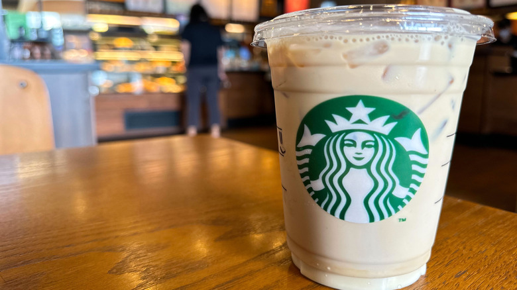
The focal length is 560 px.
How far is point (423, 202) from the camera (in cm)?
24.1
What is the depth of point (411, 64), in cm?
23.6
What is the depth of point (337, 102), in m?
0.237
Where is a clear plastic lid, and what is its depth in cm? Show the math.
Position in the image: (376, 22)
Opposite edges: (255, 26), (492, 22)
Apparent size = √((492 − 255)² + (26 − 22)²) = 237 px
Real size ≈ 10.1 cm
Distance = focal length × real size ÷ apparent size = 560 × 10.1 ÷ 237 = 23.9 cm
